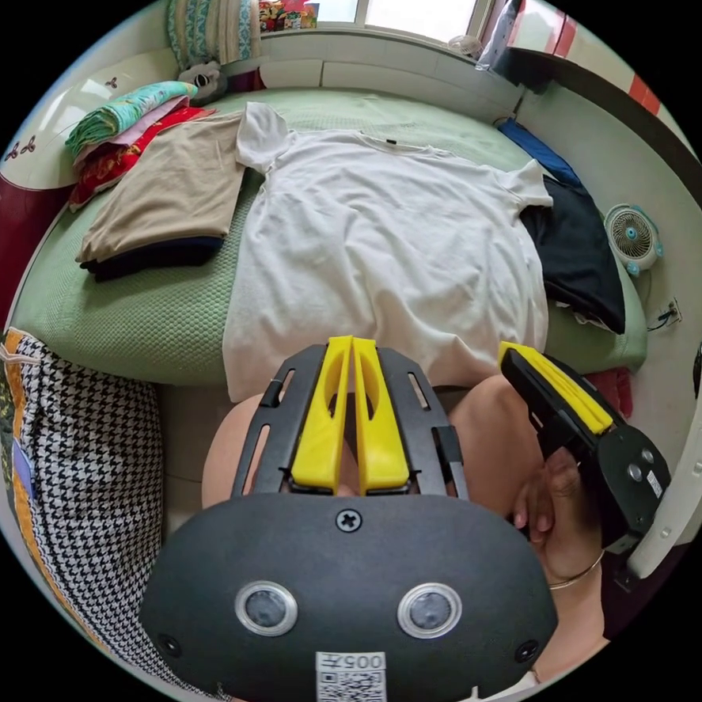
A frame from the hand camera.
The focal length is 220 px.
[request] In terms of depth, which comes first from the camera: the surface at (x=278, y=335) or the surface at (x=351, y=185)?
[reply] the surface at (x=278, y=335)
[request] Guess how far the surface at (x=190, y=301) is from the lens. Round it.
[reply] 0.26 m
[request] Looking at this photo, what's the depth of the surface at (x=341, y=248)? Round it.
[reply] 0.27 m
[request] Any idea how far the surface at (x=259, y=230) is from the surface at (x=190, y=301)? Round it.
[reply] 0.14 m
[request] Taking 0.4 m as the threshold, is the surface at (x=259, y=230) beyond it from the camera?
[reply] no
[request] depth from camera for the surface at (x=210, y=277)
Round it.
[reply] 0.27 m
